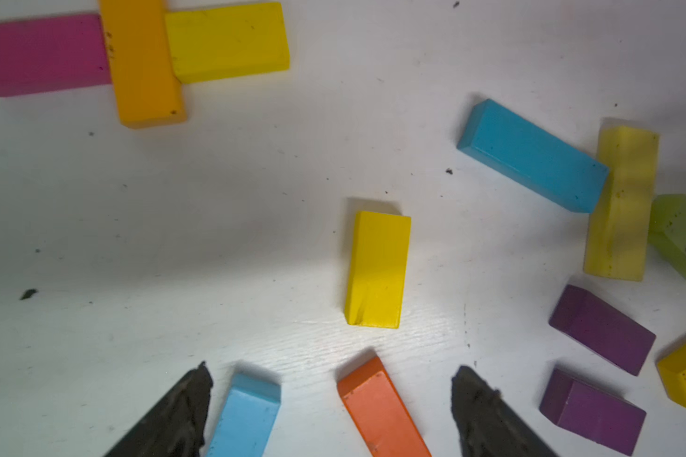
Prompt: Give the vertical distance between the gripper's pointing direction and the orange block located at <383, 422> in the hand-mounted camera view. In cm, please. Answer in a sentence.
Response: You need 9.6 cm down.

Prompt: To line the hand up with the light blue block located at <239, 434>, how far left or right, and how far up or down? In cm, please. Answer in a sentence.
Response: It needs 4.9 cm to the left and 9.0 cm down.

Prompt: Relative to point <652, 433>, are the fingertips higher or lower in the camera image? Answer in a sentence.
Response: The fingertips are higher in the camera image.

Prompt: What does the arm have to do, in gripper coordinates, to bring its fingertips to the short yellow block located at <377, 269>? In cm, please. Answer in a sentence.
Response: In the gripper's own frame, the offset from the fingertips to the short yellow block located at <377, 269> is 2.5 cm to the right, 2.1 cm down and 7.9 cm forward.

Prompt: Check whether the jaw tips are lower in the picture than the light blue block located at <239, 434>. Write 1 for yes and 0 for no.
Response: 0.

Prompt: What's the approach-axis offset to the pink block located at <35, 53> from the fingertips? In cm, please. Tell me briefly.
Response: Looks like 10.6 cm.

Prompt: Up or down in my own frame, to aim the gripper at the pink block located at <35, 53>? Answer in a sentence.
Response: For pointing at the pink block located at <35, 53>, the required vertical shift in the gripper's frame is up.

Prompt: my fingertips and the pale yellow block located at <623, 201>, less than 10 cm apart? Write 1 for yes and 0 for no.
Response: 0

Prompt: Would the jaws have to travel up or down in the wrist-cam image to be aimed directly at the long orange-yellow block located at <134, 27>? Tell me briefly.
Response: Up, as the camera sees it.

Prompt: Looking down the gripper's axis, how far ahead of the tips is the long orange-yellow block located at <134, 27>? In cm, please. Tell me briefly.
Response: Approximately 11.7 cm.

